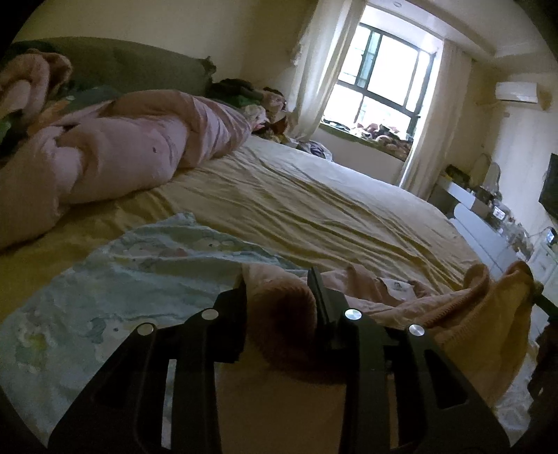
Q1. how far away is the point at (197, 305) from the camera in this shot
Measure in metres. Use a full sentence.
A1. The point at (197, 305) lies at roughly 0.299 m from the camera.

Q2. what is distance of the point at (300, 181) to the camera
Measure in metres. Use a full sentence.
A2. The camera sees the point at (300, 181) at a depth of 0.889 m.

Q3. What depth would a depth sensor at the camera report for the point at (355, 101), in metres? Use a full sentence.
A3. The distance between the lens and the point at (355, 101) is 2.636 m.

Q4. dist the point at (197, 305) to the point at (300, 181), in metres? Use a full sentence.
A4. Measured point to point, the point at (197, 305) and the point at (300, 181) are 0.697 m apart.

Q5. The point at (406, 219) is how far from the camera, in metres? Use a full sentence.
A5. Along the camera's viewing axis, the point at (406, 219) is 0.876 m out.

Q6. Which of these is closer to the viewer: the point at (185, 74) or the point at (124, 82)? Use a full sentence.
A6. Looking at the point at (185, 74) and the point at (124, 82), the camera sits closer to the point at (124, 82).

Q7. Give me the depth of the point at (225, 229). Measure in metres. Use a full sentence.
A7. The distance from the camera to the point at (225, 229) is 0.475 m.

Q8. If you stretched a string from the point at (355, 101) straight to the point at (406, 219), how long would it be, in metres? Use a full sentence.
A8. The direct distance between the point at (355, 101) and the point at (406, 219) works out to 2.543 m.

